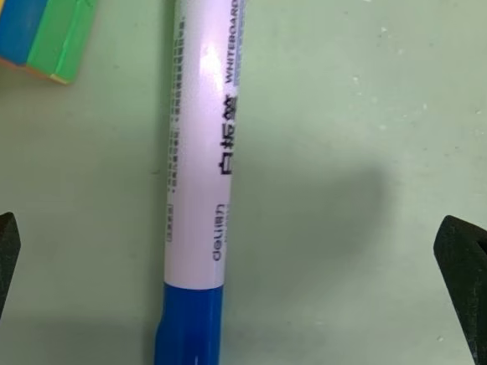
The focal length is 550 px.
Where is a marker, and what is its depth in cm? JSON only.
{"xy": [209, 6], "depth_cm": 12.4}
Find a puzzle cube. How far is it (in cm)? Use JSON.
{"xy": [0, 2], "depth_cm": 8.2}
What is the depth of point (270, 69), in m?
0.139
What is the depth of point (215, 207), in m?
0.133
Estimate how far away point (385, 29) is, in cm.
13.7
